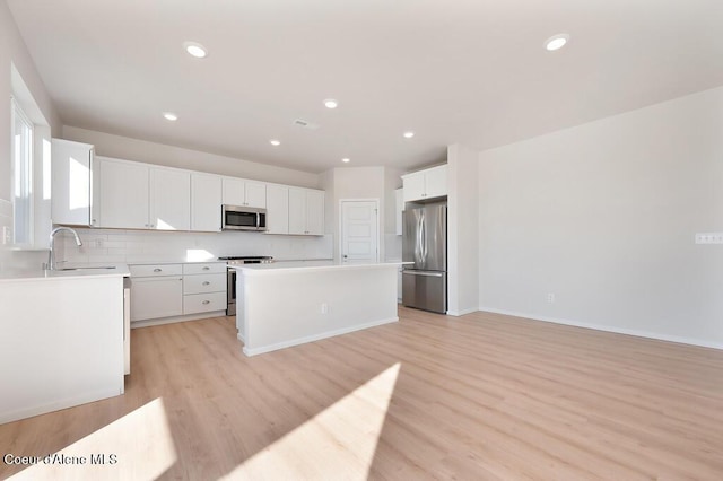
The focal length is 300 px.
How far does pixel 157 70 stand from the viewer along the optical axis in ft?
8.70

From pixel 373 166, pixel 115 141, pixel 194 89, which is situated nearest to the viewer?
pixel 194 89

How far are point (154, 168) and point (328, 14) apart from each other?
353 cm

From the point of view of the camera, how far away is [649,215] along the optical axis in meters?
3.50

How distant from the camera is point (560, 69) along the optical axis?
2.65m

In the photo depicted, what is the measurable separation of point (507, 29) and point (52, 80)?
3962 millimetres

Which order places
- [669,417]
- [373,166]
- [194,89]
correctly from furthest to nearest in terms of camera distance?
[373,166], [194,89], [669,417]

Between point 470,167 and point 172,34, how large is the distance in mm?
4142

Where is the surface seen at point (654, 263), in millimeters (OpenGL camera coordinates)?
(3322, -262, -3453)

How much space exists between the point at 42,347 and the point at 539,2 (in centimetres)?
380

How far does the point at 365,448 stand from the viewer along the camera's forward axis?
159 centimetres

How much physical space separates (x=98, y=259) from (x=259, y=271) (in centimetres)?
277

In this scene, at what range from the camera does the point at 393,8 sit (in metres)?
1.97

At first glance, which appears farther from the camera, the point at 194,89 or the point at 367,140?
the point at 367,140

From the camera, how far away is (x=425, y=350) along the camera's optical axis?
3.11 m

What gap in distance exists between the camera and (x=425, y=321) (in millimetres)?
4348

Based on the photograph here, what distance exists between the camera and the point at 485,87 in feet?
9.73

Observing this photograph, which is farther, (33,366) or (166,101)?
(166,101)

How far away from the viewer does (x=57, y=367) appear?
1.95 m

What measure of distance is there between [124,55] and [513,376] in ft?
13.4

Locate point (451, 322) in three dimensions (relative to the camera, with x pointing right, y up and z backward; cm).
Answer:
(126, -115, -426)

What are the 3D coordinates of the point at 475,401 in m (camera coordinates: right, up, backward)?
(0.78, -1.10, -2.08)

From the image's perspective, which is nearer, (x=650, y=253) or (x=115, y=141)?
(x=650, y=253)
